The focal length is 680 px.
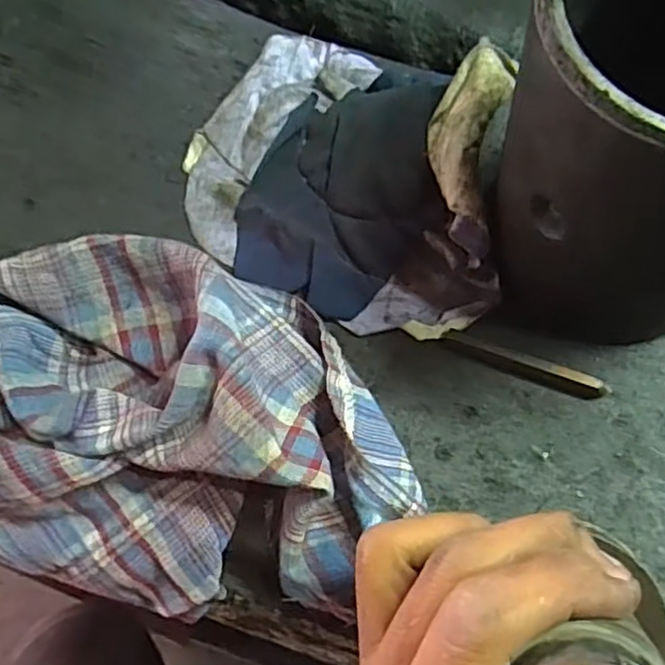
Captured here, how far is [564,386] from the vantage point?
281mm

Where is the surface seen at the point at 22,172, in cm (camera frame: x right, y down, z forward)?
(-14.0, -7.3, 34.8)

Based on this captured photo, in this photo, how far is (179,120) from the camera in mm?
356

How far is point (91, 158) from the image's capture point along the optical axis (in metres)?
0.35

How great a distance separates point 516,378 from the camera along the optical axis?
287 millimetres

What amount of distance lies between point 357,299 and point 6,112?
0.20m

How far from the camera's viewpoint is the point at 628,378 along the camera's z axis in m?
0.28

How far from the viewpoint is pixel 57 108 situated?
363 mm

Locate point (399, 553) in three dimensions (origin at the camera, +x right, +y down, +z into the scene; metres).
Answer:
(0.022, 0.069, 0.206)

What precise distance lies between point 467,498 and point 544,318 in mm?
84

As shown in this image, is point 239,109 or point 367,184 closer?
point 367,184

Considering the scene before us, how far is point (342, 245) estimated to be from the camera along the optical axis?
31.2 cm

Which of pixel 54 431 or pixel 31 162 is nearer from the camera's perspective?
pixel 54 431

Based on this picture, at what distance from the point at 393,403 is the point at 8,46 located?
268 mm

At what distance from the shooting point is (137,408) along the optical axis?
0.828 ft

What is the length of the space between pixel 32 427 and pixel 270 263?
11.8 centimetres

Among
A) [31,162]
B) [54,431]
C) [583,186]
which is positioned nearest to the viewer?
[583,186]

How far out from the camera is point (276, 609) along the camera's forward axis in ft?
0.89

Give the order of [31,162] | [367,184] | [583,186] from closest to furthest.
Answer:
1. [583,186]
2. [367,184]
3. [31,162]

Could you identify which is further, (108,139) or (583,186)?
(108,139)

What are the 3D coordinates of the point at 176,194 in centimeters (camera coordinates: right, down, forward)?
(-7.0, -6.3, 34.1)

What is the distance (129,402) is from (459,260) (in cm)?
14.8

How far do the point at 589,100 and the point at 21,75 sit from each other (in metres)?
0.29
